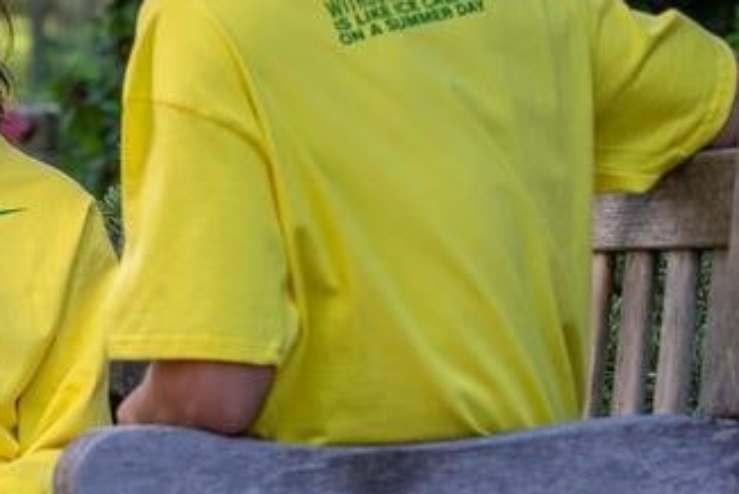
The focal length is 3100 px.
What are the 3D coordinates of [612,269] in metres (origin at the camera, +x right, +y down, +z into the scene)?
(0.26, 0.02, 3.35)

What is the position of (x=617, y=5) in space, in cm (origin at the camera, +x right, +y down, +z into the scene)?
(23, -23, 293)

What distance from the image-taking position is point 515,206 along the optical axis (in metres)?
2.77

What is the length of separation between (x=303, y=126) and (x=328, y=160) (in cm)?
4

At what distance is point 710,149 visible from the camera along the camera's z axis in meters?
3.03

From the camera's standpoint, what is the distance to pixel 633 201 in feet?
10.4

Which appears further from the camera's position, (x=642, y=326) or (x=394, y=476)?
(x=642, y=326)

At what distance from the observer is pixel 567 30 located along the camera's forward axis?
9.37ft

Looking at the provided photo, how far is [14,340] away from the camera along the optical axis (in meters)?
3.57

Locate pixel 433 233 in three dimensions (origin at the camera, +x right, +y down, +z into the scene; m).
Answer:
(0.06, -0.01, 2.70)

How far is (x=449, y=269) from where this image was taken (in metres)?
2.72

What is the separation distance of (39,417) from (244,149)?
3.55 feet

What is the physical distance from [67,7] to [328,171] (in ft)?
53.4

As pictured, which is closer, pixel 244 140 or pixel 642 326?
pixel 244 140

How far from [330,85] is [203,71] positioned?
12cm

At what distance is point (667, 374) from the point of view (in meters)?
3.18

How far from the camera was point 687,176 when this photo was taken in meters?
3.05

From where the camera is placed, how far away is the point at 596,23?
291cm

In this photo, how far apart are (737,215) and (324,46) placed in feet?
1.55

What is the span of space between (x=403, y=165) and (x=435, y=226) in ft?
0.20

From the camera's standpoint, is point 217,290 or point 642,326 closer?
point 217,290
